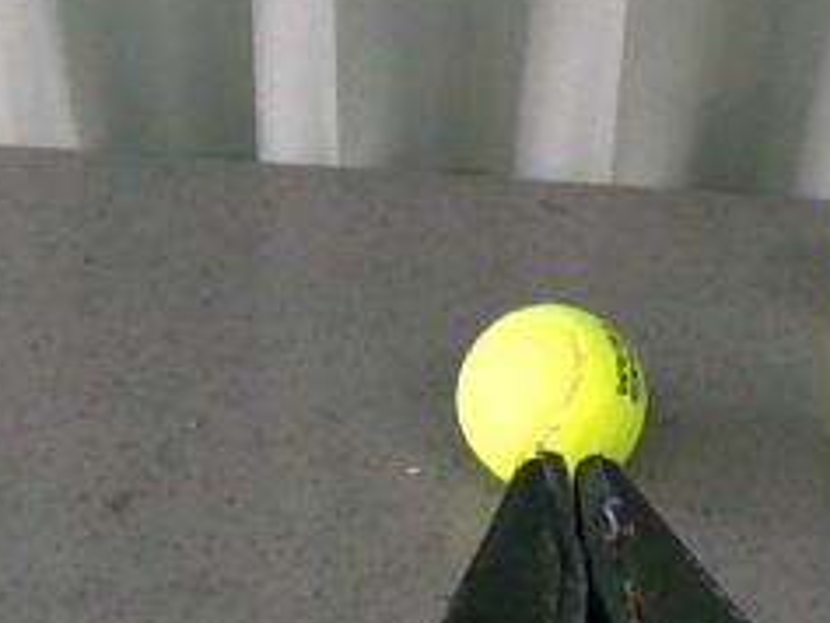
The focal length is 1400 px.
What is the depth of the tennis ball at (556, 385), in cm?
48.1
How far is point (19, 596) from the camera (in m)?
0.45
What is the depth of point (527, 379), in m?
0.47
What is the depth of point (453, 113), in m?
0.70
